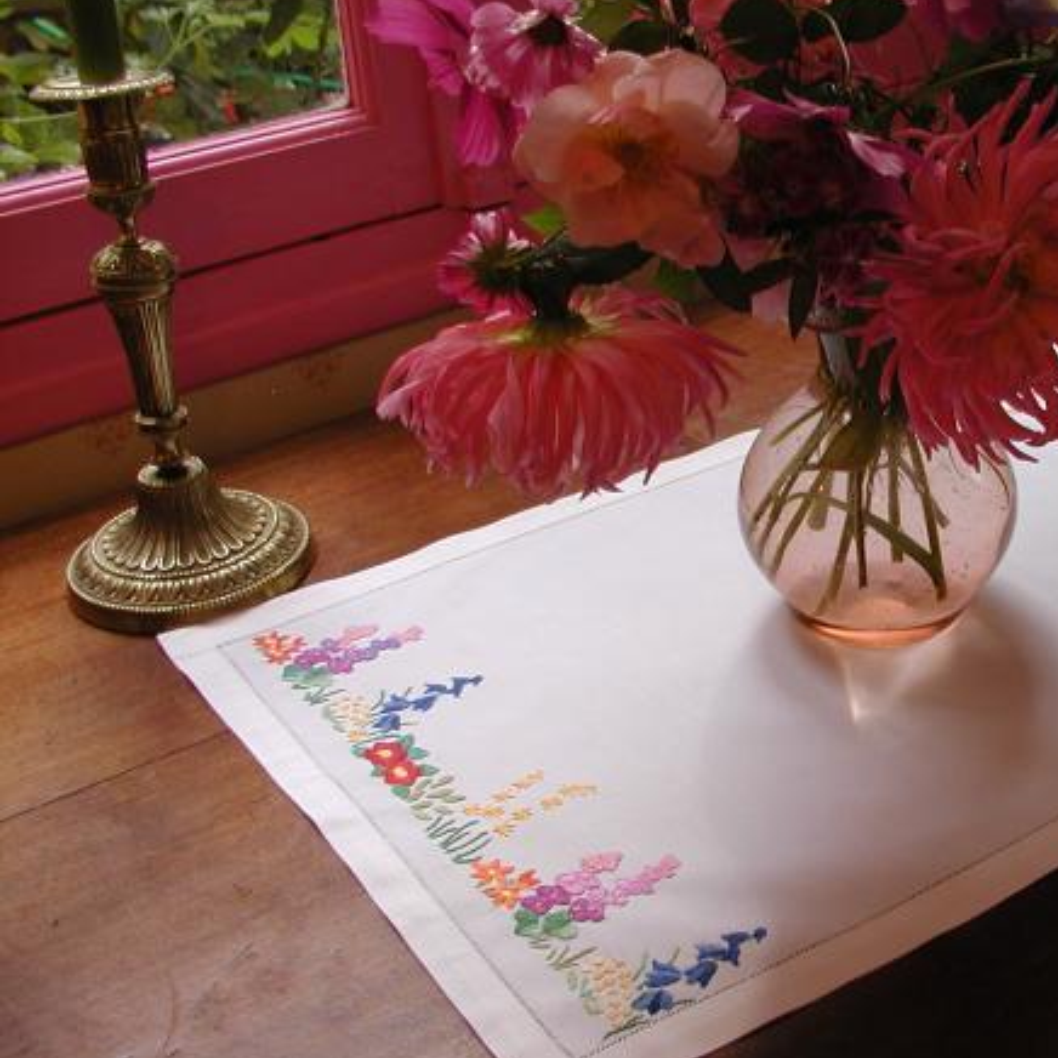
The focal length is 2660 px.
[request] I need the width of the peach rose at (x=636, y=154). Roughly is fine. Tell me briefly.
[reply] Around 8cm across.
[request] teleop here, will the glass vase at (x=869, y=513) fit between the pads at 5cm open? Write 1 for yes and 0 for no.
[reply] 0
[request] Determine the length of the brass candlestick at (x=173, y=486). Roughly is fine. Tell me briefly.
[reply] 25cm or so.
